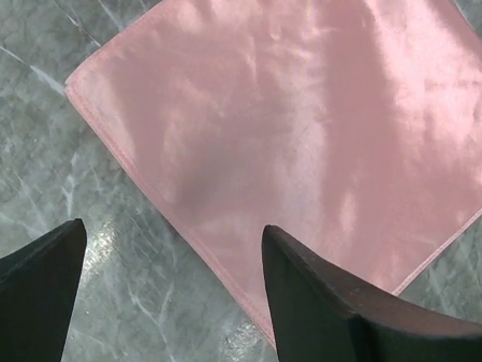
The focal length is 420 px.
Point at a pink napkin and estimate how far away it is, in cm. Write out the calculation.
Location: (310, 93)
Opposite edges: (177, 228), (454, 8)
Size in pixels = √((454 - 177)² + (228 - 8)²) = 354 px
Physical size ≈ 25.5 cm
Depth = focal length × physical size / size in pixels = 420 × 25.5 / 354 = 30.3 cm
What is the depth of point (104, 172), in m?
0.281
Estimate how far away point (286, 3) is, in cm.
29.3
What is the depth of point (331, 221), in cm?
28.8
